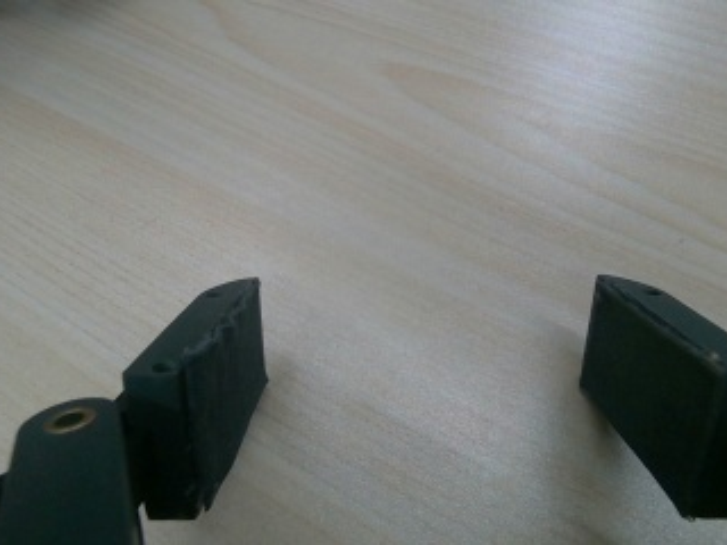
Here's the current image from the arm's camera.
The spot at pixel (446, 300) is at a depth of 119 mm.
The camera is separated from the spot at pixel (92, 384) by 113 mm.
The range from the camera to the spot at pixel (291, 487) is 101 mm.
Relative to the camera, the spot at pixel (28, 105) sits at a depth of 159 mm.
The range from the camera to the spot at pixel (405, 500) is 99 mm.
